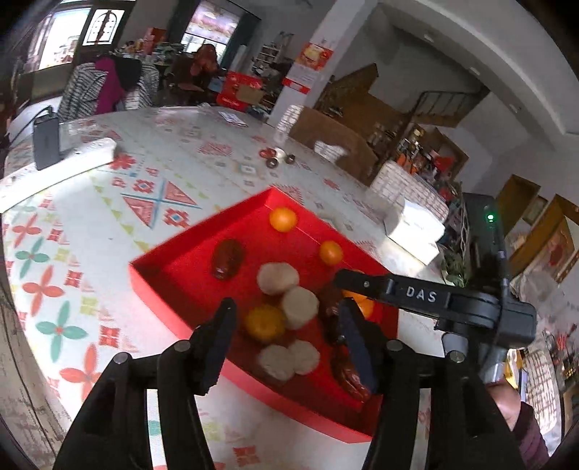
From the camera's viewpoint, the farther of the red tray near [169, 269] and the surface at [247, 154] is the surface at [247, 154].
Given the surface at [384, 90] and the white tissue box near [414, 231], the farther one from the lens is the surface at [384, 90].
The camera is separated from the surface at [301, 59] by 1.931m.
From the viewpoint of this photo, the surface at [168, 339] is 0.144m away.
